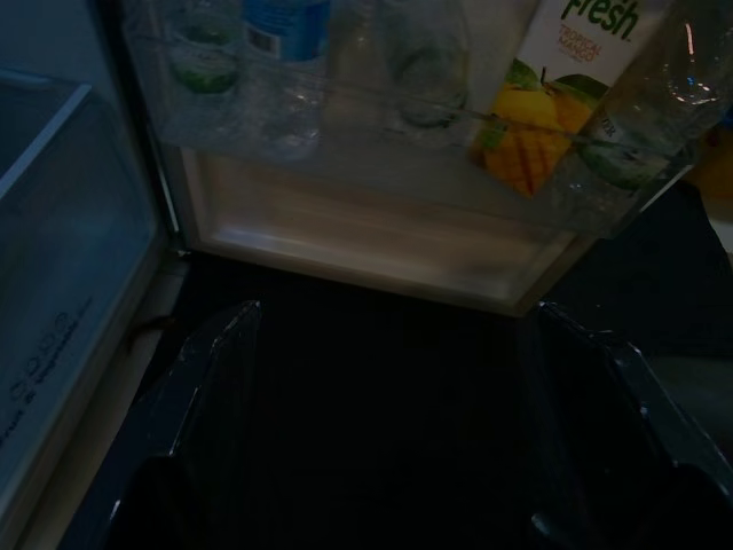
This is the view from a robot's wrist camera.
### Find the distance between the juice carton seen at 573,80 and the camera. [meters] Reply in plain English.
About 0.331 m from the camera.

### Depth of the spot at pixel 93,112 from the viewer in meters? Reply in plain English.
It's 0.456 m away.

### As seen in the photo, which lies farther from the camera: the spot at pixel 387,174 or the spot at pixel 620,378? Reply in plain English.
The spot at pixel 387,174 is the farther one.

